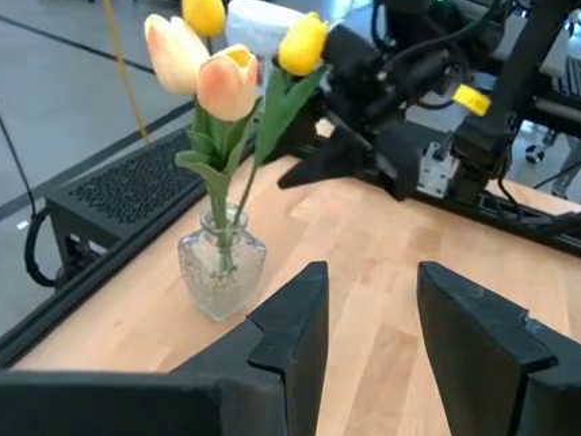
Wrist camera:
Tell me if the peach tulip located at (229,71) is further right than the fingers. no
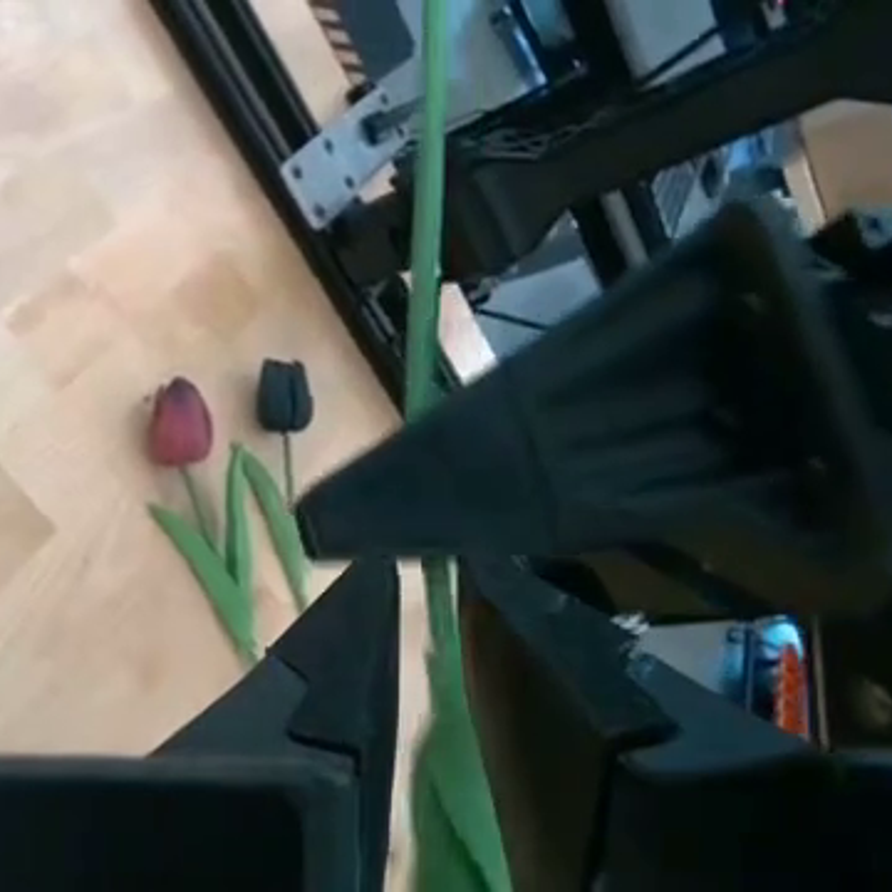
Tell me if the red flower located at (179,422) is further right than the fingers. no
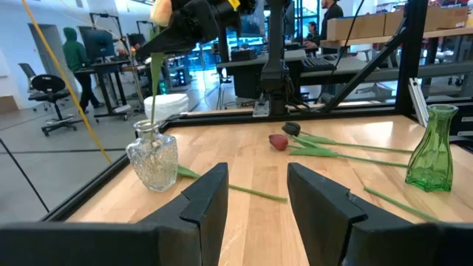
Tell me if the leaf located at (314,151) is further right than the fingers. yes
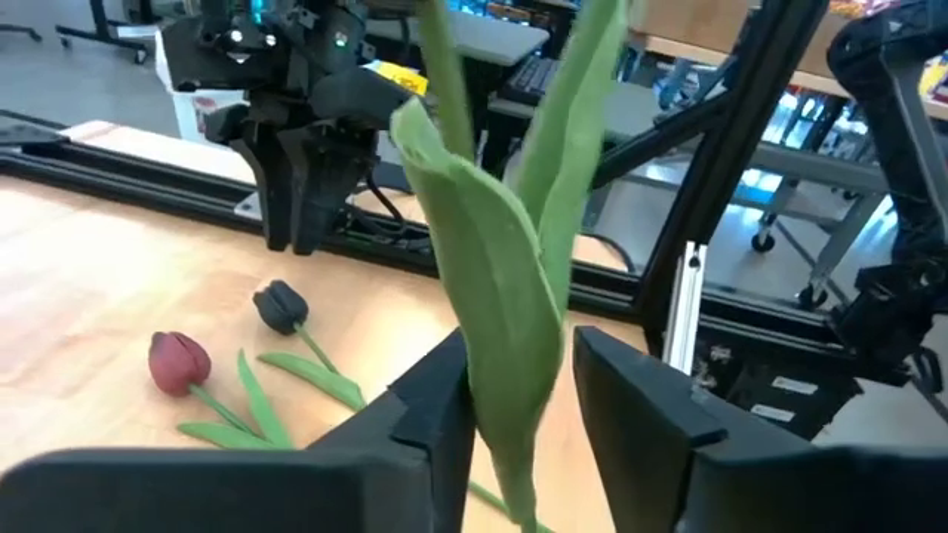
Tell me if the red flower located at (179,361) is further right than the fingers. no
